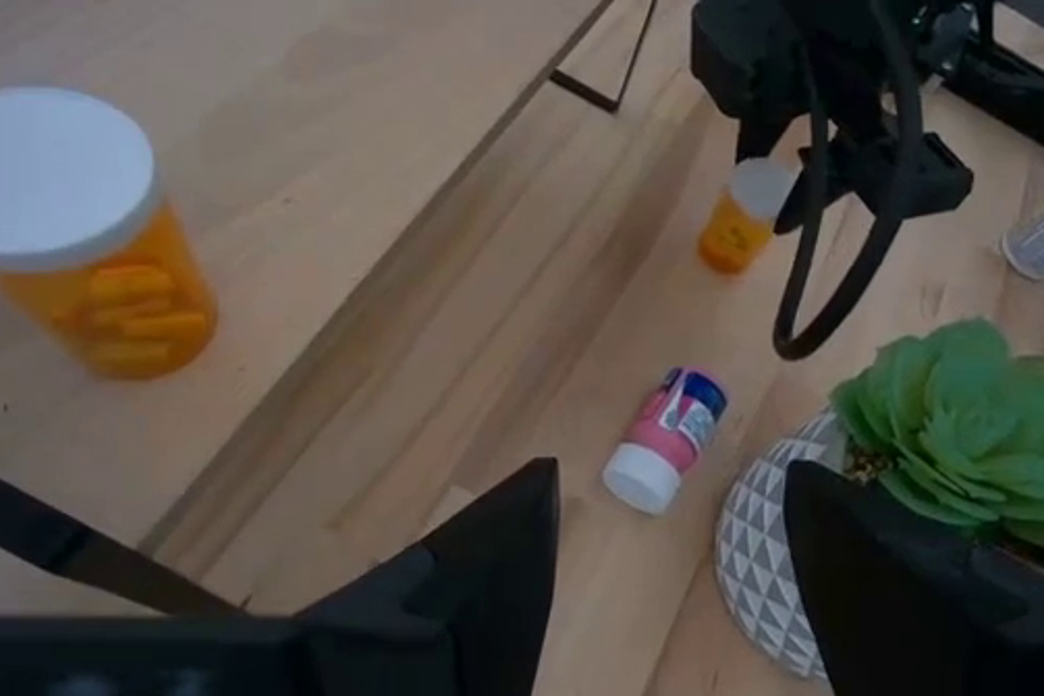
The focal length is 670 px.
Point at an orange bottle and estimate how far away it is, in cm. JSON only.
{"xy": [65, 221], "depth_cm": 13.4}
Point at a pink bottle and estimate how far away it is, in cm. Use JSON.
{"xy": [673, 426], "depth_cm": 34.8}
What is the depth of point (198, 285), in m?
0.181
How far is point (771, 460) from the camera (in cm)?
32.3
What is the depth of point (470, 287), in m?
0.399
